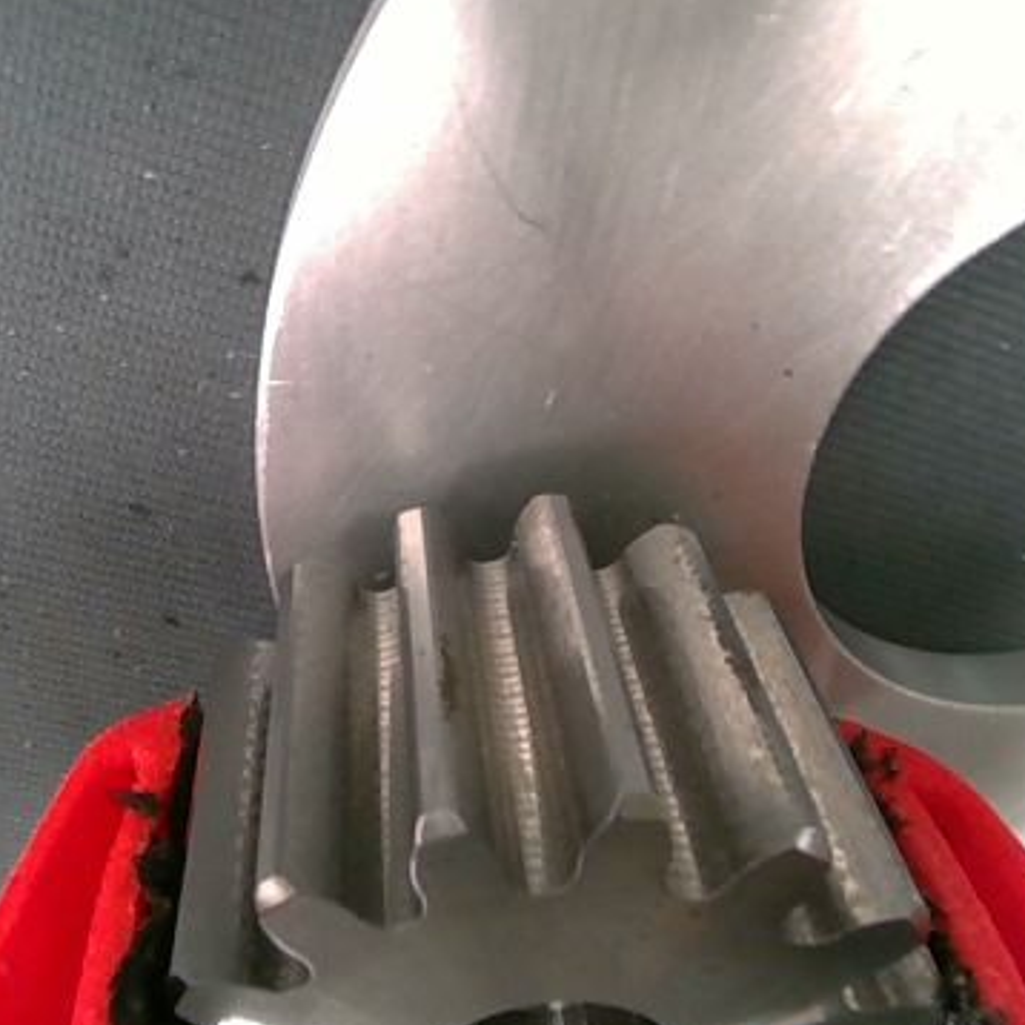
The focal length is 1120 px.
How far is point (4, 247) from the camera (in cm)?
8.3
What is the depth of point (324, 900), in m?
0.064
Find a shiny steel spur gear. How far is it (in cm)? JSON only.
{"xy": [542, 880], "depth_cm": 6.4}
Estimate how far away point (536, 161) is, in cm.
7.7
